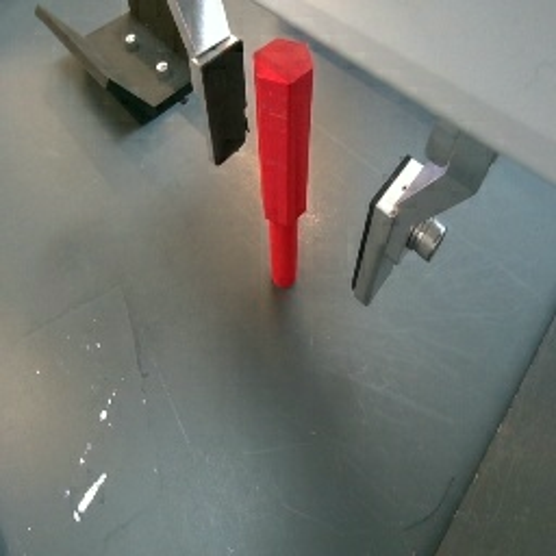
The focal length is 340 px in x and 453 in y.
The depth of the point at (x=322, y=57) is 29.7 cm.
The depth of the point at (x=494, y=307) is 18.6 cm.
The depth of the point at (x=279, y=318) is 18.8 cm.
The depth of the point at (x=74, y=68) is 30.2 cm.
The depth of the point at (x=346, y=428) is 16.1 cm.
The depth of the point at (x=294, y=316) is 18.8 cm.
